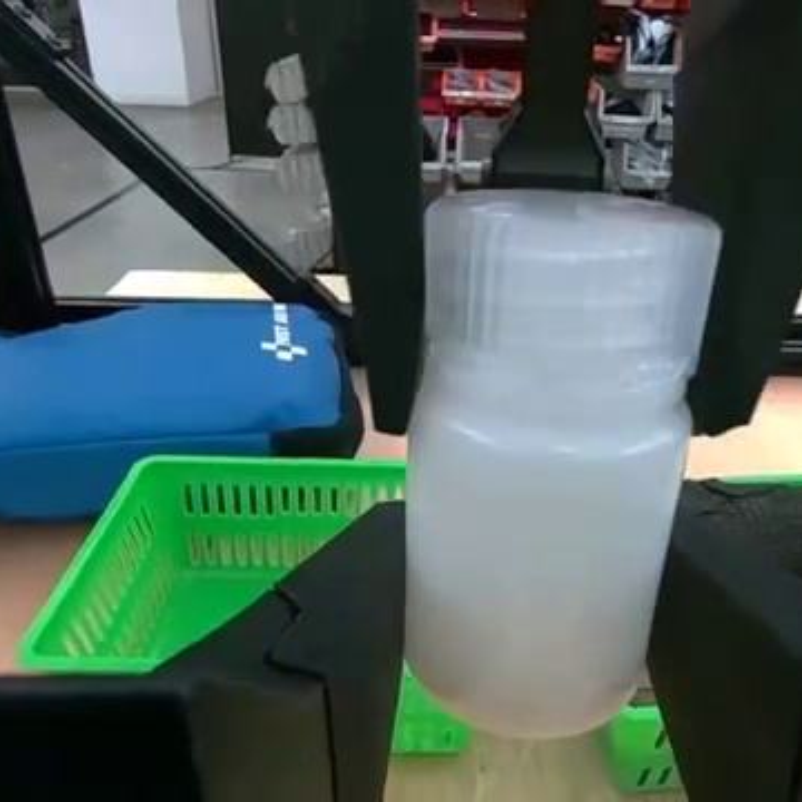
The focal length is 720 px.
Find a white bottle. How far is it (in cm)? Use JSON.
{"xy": [566, 270], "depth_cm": 6.6}
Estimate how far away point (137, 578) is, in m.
0.277
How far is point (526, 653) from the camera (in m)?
0.082
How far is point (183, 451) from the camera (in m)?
0.327
